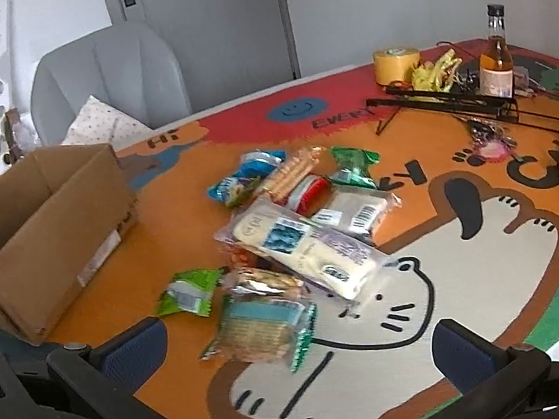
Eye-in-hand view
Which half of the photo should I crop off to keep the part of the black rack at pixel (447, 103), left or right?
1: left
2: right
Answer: 1
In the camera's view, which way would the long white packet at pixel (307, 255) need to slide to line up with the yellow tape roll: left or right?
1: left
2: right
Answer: 2
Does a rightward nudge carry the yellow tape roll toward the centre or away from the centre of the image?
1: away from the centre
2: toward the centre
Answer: 1
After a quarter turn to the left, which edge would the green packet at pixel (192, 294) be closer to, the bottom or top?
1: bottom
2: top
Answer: 1
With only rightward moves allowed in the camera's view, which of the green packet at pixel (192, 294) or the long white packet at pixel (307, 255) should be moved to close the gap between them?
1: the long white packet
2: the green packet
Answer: 2
